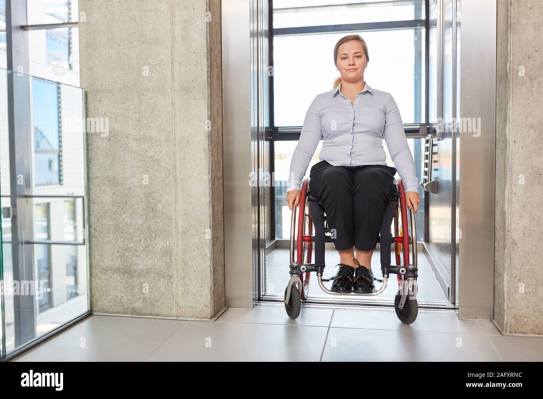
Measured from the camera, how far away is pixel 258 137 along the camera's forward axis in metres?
2.57

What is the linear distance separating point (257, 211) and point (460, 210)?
103cm

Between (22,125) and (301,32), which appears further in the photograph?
(301,32)

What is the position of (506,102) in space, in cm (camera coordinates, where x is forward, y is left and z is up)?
(209, -104, 43)

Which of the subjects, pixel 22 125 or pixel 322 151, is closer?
pixel 22 125

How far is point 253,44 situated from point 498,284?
170 centimetres

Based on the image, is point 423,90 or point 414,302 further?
point 423,90

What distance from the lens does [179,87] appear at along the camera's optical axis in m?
2.31

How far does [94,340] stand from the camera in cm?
209

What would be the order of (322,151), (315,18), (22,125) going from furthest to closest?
(315,18) > (322,151) > (22,125)

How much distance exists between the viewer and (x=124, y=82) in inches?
93.0

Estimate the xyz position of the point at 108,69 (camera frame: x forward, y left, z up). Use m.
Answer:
(2.37, 0.81, 0.65)

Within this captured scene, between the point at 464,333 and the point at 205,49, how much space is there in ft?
5.83

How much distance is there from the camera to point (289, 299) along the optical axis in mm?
2275

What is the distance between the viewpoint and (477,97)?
226 cm

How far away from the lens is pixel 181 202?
7.70ft

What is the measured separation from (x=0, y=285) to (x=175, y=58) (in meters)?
1.26

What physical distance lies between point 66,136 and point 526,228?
220 centimetres

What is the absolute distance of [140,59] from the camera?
92.0 inches

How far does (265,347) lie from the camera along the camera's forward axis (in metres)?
1.99

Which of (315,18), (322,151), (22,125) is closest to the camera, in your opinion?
(22,125)

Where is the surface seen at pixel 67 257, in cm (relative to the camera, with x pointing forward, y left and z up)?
(235, 101, -29)
